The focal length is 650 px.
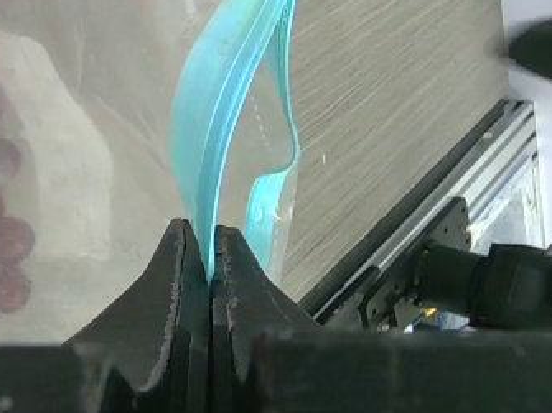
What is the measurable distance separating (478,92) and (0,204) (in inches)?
22.14

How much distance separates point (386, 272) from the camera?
62.0 cm

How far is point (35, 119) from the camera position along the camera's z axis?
12.90 inches

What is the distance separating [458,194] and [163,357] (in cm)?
68.5

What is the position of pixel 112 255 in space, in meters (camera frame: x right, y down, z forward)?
(-0.097, 0.029, 0.382)

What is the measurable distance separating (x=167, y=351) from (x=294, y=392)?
4.6 cm

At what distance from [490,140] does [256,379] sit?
782 millimetres

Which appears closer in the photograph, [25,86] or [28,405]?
[28,405]

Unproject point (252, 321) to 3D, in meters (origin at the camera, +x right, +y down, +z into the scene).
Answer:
(-0.003, 0.015, 0.089)

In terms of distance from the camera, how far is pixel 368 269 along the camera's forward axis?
2.002 ft

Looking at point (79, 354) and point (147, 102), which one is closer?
point (79, 354)

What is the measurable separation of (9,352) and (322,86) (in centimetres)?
49.5

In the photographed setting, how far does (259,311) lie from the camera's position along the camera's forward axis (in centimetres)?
9.3

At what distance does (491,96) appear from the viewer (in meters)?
0.755

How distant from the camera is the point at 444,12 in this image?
2.109ft

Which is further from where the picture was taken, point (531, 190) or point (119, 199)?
point (531, 190)

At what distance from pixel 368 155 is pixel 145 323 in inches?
19.99

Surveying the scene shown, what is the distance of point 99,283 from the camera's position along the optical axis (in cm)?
37.8

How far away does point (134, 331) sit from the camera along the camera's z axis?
85 mm

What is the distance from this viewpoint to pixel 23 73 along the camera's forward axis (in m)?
0.319

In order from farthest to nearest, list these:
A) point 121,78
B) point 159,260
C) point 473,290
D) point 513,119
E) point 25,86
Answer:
1. point 513,119
2. point 473,290
3. point 121,78
4. point 25,86
5. point 159,260

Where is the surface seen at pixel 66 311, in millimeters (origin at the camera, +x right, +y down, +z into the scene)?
(-119, 60, 364)

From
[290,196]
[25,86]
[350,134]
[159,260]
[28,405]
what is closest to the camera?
[28,405]
